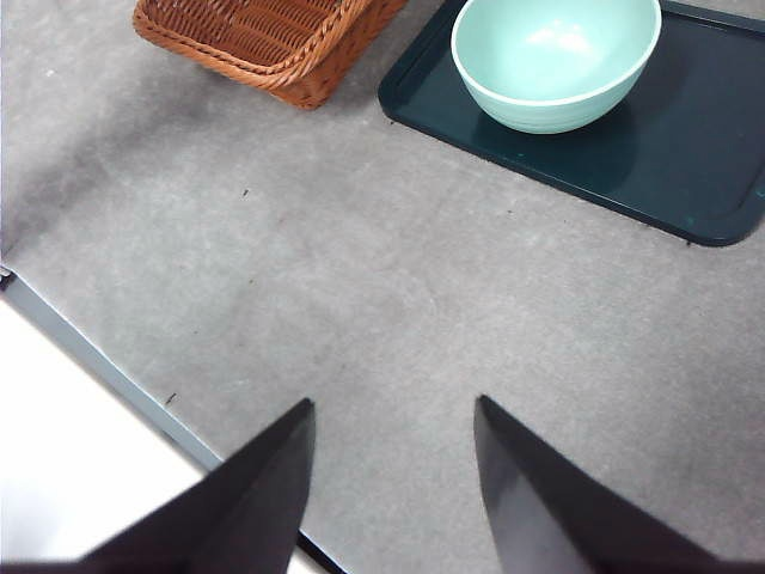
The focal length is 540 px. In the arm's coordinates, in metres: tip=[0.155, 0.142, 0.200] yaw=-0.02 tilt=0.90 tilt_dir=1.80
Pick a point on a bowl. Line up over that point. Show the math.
Bowl: at (557, 59)
Going straight down, the gripper lands at: (497, 506)
Offset right in the image ~ 0.067 m
Offset up in the image ~ 0.282 m
Image right, in the arm's axes = (cos(yaw), sin(yaw)) = (cos(-0.02), sin(-0.02)) = (1.000, -0.020)
Image up, in the arm's axes = (-sin(yaw), cos(yaw)) = (0.020, 1.000)
Move = offset right * image right + offset up * image up = 0.067 * (1.000, -0.020) + 0.282 * (0.020, 1.000) = (0.073, 0.281) m
Target = tip + move = (0.155, 0.142) + (0.073, 0.281) = (0.228, 0.423) m
Length of the move = sqrt(0.073**2 + 0.281**2) = 0.290 m
Lined up before moving (within 0.02 m)? 0.290 >= 0.02, so no
